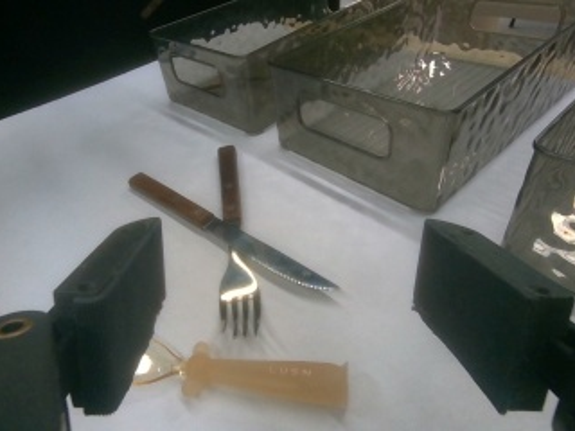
Q: Hey, which is nearer the camera, the translucent spoon at x=270, y=376 or point x=171, y=264?
A: the translucent spoon at x=270, y=376
Q: What margin of depth does point x=358, y=412 have over point x=428, y=279 (meters)?
A: ~0.082 m
Q: Determine the distance from point x=184, y=149 to the translucent spoon at x=270, y=376. I need it in meters.
A: ~0.247 m
Q: Point x=279, y=333: less than 0.1 m from camera?
A: nope
Q: What is the depth value of point x=184, y=149 (meters)?
A: ~0.366 m
